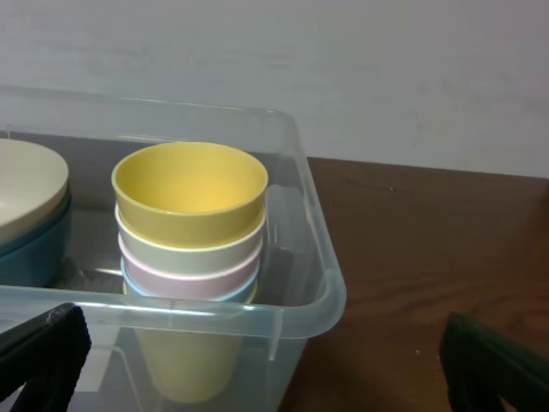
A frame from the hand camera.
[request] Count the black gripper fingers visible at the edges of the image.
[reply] Two
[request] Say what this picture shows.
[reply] A clear plastic bin holding a stack of pastel cups and some bowls sits on a dark wooden surface, with black gripper fingers at the edges of the view.
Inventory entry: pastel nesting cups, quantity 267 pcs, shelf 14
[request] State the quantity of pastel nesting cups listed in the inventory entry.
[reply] 267 pcs
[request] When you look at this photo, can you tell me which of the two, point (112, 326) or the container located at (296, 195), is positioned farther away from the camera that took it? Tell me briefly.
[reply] The container located at (296, 195), by depth.
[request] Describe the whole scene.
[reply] A transparent plastic bin stands on a dark brown wooden surface in front of a plain pale wall. Inside it are a stack of pastel cups with a yellow one on top and, at the left, a cream bowl stacked with blue ones. Black gripper fingers reach in from the lower left and lower right.
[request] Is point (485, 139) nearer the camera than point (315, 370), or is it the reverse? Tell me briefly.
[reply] It looks like point (315, 370) is nearer.
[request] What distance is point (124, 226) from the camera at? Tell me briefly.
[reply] I'd estimate 173 millimetres.
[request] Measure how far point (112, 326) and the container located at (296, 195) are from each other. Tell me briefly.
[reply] Looks like 155 millimetres.
